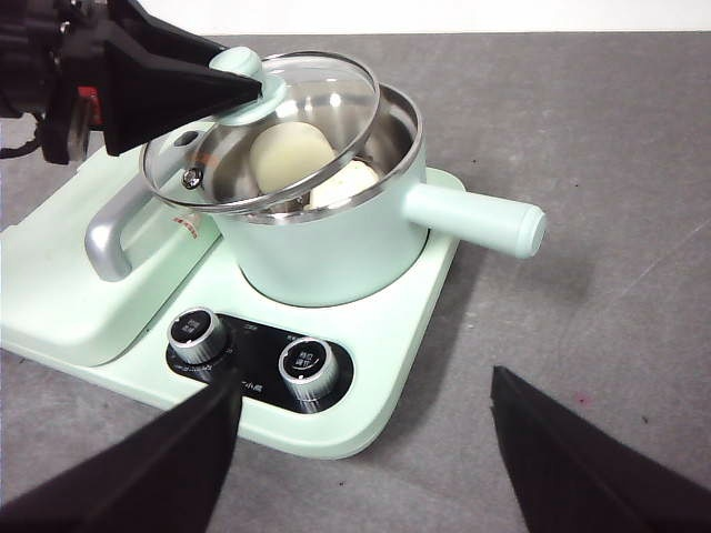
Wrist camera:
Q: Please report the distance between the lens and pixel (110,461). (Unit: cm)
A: It's 8.0 cm away.
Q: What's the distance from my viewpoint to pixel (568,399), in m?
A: Estimated at 0.327 m.
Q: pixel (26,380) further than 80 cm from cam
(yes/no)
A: no
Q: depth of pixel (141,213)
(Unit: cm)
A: Around 36.8 cm.
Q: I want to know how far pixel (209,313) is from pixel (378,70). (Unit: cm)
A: Around 47.4 cm.
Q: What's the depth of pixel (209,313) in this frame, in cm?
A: Its depth is about 33.0 cm.
